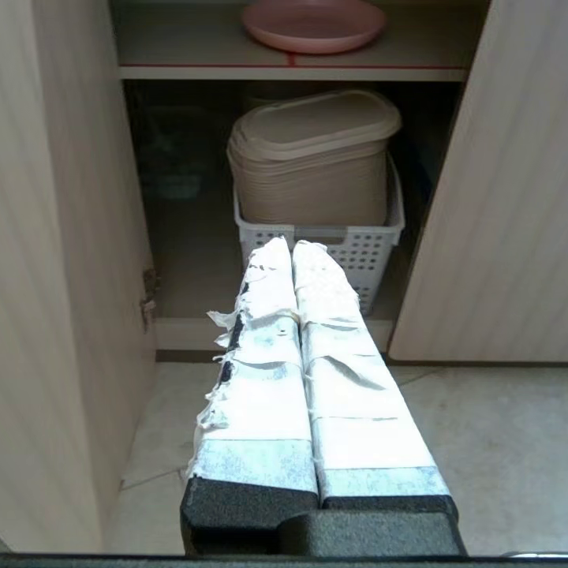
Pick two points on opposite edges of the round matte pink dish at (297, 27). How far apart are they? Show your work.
Physical size: about 18.2 cm
Edges: (245, 27), (383, 27)
Apparent size = 383 - 245 = 138 px
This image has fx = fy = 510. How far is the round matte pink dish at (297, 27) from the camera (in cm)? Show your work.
Distance = focal length * physical size / apparent size = 510 * 18.2 / 138 = 67.3 cm
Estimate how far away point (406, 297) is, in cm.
76.7
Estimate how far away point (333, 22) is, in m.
0.73
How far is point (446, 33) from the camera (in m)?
0.72
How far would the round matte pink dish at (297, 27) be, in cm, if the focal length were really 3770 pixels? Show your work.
Distance = focal length * physical size / apparent size = 3770 * 18.2 / 138 = 497.2 cm
